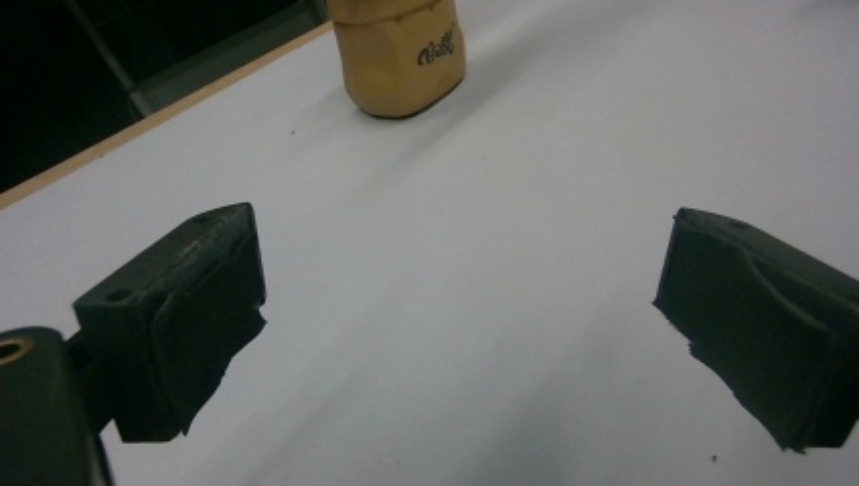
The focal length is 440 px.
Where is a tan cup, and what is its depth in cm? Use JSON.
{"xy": [402, 43], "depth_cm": 25.1}
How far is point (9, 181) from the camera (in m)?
1.320
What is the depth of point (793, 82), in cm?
22.5
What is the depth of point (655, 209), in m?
0.184
